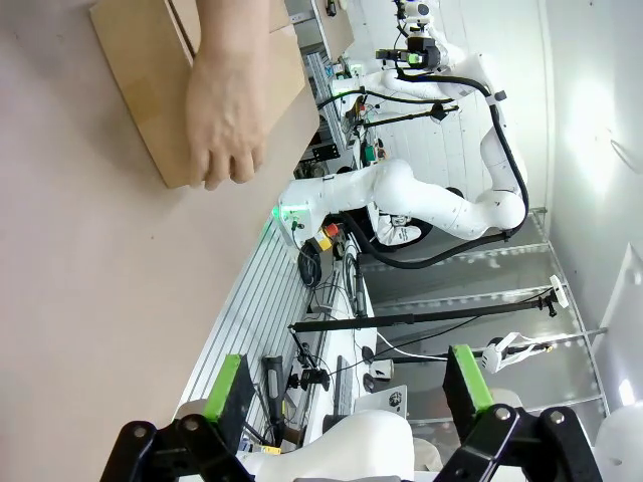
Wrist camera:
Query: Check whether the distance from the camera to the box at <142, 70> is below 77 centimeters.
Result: Yes.
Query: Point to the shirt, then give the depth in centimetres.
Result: Not in view.
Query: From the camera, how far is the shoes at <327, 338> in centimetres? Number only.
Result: Not in view.
